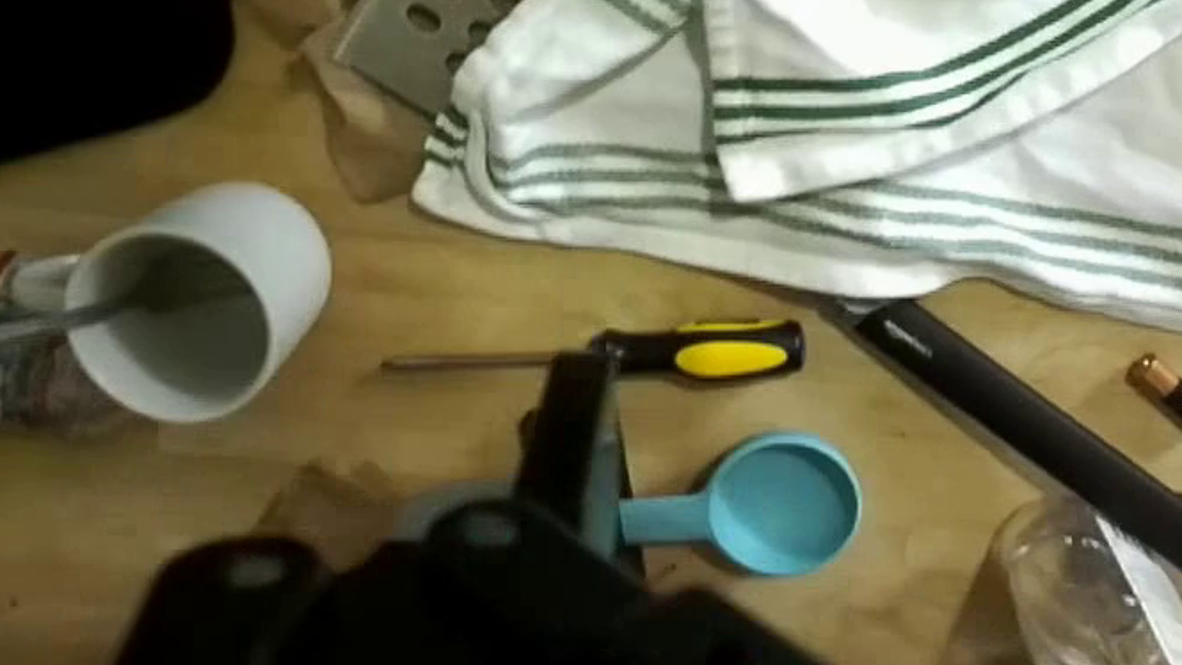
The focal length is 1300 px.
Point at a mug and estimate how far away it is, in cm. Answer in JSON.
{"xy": [180, 365], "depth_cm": 53.6}
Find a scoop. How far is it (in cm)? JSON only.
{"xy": [772, 511], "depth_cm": 61.1}
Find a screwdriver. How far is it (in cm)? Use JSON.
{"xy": [710, 351], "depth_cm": 57.7}
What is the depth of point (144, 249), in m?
0.513
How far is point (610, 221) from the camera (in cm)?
57.9
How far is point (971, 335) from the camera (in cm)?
59.8
